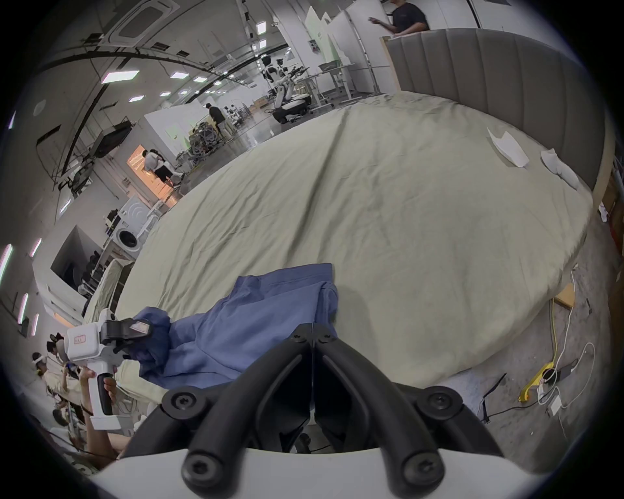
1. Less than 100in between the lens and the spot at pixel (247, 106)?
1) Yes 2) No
2
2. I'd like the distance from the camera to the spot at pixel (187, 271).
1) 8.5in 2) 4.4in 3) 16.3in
3
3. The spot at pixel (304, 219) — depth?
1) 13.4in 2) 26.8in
1
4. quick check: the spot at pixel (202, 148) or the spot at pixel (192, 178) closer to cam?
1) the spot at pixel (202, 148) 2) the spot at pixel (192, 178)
2
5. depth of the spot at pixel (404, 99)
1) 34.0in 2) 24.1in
2
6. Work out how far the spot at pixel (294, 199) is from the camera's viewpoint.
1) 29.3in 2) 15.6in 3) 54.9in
2
